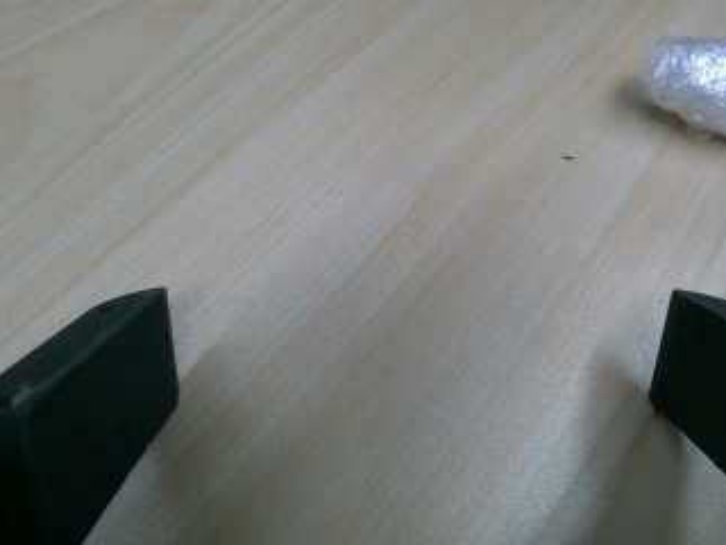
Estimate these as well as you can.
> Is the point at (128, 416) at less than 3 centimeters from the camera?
no
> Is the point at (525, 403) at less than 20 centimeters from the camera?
yes
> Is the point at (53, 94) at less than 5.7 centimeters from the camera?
no
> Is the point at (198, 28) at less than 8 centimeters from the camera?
no
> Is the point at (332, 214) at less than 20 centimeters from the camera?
yes
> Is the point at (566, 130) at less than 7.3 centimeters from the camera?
no
